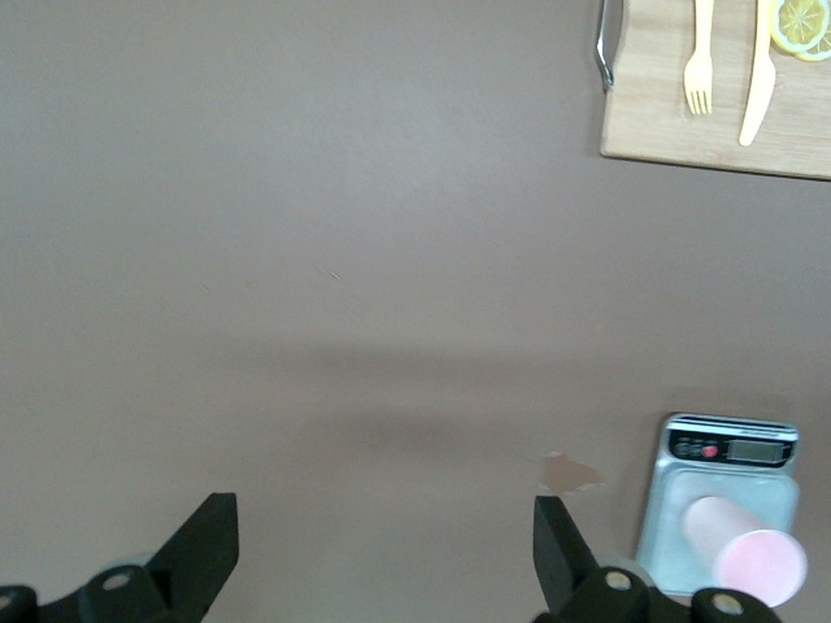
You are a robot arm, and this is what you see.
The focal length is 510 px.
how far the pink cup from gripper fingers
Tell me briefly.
Roughly 44.4 cm.
